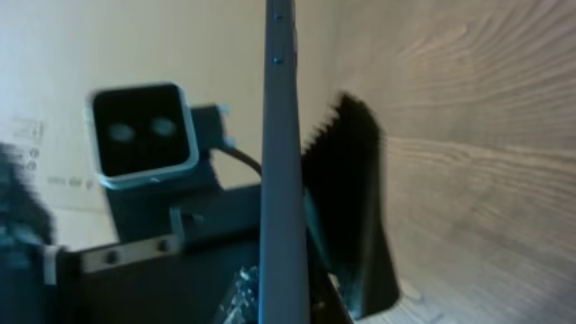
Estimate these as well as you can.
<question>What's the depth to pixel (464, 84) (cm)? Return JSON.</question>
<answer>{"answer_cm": 42.2}</answer>
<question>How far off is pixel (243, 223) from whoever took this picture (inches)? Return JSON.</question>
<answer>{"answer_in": 7.0}</answer>
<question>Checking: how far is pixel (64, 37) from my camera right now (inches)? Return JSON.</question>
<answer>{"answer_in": 33.7}</answer>
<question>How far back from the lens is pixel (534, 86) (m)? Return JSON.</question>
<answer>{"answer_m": 0.330}</answer>
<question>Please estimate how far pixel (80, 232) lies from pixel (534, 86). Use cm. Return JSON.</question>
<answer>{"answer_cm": 83.7}</answer>
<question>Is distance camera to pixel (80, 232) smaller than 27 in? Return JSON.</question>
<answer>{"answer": false}</answer>
